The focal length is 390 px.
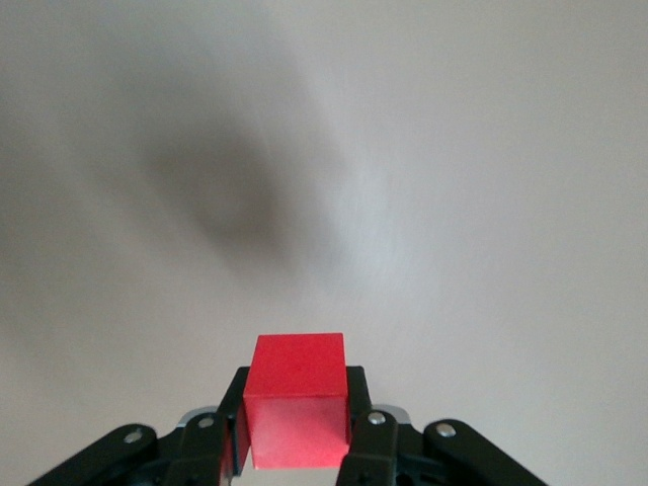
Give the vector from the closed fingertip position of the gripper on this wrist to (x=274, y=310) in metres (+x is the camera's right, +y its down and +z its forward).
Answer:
(-0.028, -0.011, 0.128)

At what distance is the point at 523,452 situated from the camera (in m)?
0.329

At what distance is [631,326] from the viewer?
310 millimetres

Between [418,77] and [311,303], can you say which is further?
[311,303]

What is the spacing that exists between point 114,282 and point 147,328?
1.60 inches

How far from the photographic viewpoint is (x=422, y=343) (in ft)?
0.996

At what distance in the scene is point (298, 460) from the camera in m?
0.133

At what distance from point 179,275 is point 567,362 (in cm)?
31.1

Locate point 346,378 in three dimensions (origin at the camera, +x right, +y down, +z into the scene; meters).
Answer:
(0.008, 0.050, 0.146)

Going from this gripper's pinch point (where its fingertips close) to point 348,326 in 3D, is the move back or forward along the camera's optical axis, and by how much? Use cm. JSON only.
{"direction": "forward", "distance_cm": 13.3}

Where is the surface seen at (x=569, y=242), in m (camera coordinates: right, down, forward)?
(0.183, -0.002, 0.293)

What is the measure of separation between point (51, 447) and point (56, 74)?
27.6 centimetres

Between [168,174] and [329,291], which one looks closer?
[168,174]

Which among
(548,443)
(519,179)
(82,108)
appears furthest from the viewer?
(548,443)

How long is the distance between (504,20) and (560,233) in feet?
0.510

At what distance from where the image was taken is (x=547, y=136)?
277 millimetres

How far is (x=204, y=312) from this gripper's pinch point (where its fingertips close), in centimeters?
14.8

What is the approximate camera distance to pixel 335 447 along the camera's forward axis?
131 millimetres

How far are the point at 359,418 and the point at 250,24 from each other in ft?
0.800

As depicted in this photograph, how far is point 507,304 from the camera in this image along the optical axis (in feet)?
0.987

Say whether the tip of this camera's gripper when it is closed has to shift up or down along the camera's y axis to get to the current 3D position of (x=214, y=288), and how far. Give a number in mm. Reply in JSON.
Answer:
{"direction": "up", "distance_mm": 28}

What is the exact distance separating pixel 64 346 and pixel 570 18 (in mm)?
426

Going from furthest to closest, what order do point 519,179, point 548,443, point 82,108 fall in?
point 548,443
point 519,179
point 82,108

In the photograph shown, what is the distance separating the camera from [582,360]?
1.031 ft

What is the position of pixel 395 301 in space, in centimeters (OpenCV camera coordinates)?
(5.2, 4.3, 29.5)

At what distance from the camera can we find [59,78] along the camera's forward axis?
0.825 ft

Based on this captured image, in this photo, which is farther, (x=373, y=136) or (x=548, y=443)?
(x=548, y=443)
